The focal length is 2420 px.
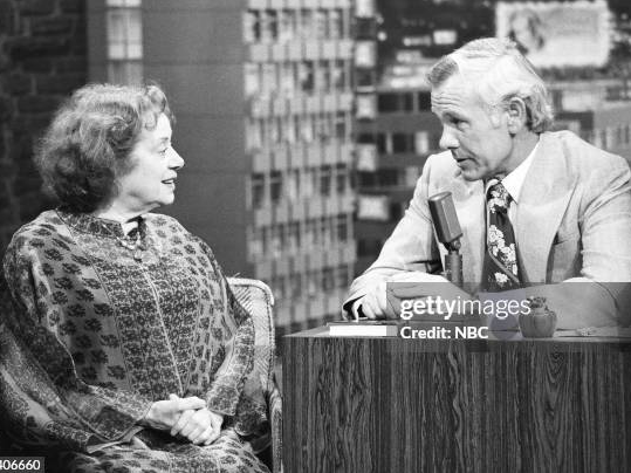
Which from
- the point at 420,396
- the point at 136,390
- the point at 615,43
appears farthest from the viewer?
the point at 615,43

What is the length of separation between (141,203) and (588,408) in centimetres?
179

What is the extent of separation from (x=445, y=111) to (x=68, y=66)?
617 centimetres

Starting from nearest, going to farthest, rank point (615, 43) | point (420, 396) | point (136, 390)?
point (420, 396)
point (136, 390)
point (615, 43)

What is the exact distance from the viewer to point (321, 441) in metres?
5.22

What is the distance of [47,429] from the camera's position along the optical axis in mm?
5701

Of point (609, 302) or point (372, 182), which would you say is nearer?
point (609, 302)

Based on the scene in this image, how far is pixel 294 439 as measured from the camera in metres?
5.26

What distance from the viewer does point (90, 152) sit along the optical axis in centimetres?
618

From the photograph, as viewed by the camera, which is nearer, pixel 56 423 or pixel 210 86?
pixel 56 423

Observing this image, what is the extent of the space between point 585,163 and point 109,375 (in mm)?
1302

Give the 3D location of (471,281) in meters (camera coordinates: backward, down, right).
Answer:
(-6.23, 0.12, 0.40)

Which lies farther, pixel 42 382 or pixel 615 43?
pixel 615 43

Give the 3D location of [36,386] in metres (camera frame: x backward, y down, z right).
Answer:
(-5.81, 0.36, -0.67)

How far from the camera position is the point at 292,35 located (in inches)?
462

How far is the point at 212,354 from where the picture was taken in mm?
6380

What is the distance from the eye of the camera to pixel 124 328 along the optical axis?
6.06 m

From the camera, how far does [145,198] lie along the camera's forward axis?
629 centimetres

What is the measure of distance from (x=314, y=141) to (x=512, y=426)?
701cm

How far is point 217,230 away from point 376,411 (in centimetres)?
671

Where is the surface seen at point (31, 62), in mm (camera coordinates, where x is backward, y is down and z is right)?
(-11949, -856, -1401)

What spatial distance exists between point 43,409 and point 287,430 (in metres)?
0.76

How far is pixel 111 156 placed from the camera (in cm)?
621
